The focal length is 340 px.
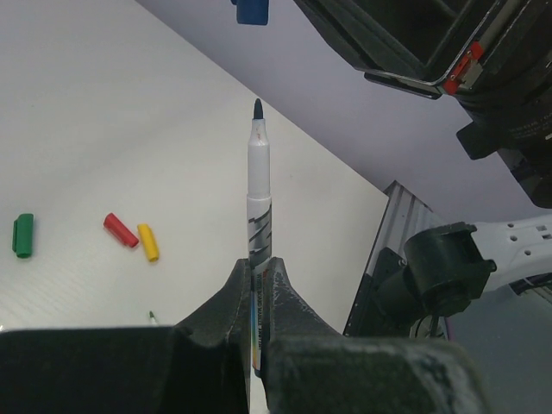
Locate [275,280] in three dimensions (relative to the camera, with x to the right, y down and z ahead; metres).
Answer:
(-0.002, 0.024, 0.116)

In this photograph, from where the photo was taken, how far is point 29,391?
0.109ft

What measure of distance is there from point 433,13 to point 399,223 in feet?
1.67

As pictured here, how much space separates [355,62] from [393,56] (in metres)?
0.03

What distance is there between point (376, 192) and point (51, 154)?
0.51 m

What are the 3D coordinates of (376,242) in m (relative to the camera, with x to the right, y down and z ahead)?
(0.153, 0.052, 0.535)

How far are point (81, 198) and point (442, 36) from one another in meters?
0.35

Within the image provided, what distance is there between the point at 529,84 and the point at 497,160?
48.3cm

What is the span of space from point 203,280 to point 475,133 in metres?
0.28

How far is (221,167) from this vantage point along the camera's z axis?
1.557 feet

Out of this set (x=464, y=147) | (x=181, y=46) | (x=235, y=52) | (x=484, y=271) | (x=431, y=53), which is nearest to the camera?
(x=431, y=53)

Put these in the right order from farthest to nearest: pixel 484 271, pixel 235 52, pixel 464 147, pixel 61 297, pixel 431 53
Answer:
pixel 235 52
pixel 484 271
pixel 61 297
pixel 464 147
pixel 431 53

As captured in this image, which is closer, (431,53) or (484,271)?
(431,53)

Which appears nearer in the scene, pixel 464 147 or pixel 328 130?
pixel 464 147

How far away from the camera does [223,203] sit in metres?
0.44

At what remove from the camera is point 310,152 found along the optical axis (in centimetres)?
60.8

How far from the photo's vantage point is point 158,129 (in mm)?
460

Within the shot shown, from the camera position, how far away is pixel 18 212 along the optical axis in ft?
1.02

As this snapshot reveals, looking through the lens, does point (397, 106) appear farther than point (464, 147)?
Yes

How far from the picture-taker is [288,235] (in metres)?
0.46

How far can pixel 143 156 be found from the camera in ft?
1.38

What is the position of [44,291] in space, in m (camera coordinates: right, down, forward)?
(-0.202, 0.070, 0.283)

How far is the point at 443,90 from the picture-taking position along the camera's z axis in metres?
0.13
